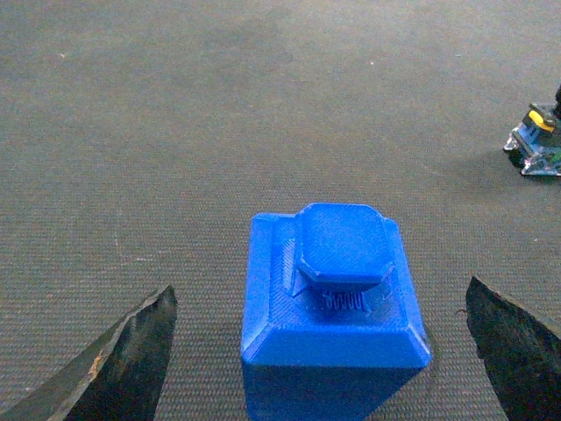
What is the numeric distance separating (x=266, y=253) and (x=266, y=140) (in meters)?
0.169

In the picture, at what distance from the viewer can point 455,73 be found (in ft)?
1.121

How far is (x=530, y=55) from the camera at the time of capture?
1.261 ft

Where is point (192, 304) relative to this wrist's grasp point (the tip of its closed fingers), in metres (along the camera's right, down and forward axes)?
(-0.052, 0.016, 0.060)

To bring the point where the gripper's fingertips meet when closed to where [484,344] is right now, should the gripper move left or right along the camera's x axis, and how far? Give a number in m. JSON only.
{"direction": "right", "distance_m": 0.044}

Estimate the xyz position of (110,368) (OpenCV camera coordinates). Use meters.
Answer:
(-0.036, 0.030, 0.072)

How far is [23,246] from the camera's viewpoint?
0.176m

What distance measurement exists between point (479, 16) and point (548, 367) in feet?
1.759

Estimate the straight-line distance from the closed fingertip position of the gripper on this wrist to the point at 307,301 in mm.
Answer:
22

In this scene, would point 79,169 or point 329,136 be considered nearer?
point 79,169

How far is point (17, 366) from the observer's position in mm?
140

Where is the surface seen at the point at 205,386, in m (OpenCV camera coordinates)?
(-0.033, 0.065, 0.138)

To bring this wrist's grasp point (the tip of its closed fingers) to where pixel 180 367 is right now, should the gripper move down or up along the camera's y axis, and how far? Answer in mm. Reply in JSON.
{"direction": "down", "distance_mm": 37}

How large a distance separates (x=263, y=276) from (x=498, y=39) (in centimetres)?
47.0

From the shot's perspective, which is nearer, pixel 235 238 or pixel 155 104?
pixel 235 238

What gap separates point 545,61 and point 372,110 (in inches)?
9.41

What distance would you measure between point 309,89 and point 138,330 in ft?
0.855

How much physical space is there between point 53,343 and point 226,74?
0.807ft

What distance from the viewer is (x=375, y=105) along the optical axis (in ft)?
0.944

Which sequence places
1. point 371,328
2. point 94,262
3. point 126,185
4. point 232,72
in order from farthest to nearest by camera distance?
point 232,72 > point 126,185 > point 94,262 > point 371,328

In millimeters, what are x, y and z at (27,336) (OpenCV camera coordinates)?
(-109, 49, 147)

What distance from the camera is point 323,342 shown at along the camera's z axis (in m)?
0.076

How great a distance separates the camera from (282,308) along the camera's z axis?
0.079 metres

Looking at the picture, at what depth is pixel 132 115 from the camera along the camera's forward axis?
0.258 m

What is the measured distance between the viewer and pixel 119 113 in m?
0.259

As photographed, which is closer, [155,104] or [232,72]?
[155,104]

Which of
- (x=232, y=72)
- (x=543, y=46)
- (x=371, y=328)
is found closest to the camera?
(x=371, y=328)
